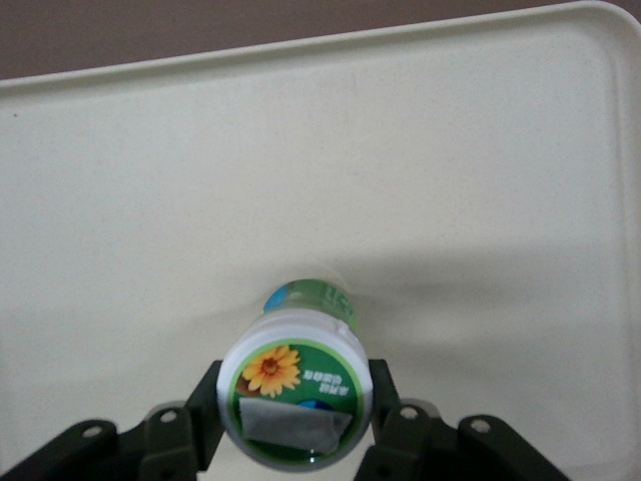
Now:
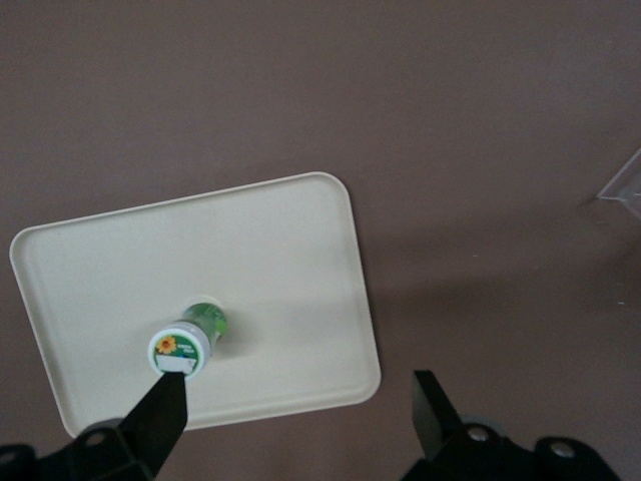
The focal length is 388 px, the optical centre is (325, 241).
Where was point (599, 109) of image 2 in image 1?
out of view
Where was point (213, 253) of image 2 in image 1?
[342, 173]
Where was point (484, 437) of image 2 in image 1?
on the gripper
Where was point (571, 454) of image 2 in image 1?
on the gripper
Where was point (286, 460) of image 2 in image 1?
out of view
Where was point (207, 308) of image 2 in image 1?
[327, 288]
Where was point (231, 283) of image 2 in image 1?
[373, 240]
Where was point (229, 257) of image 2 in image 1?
[375, 184]
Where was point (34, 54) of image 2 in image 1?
out of view
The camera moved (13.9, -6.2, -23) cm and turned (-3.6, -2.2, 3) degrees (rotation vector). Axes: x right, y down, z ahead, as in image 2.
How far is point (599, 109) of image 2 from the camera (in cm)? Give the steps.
Same point in image 1: out of view, so can't triangulate
Depth by eye ≈ 39.9 cm
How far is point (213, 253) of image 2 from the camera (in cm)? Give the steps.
Same point in image 1: (342, 173)
Lens distortion: small
Without the rotation = (342, 173) rotated by (3.6, 2.2, -3) degrees = (353, 146)
Parallax in x = 353 - 213 = 140 px
Pixels from centre = 353 - 325 = 28 px
Depth = (focal length × move right - pixels from centre × move ahead) / parallax = (388 × 13.9 - 28 × (-23)) / 140 = (5393.2 - (-644)) / 140 = 6037.2 / 140 = 43.1 cm
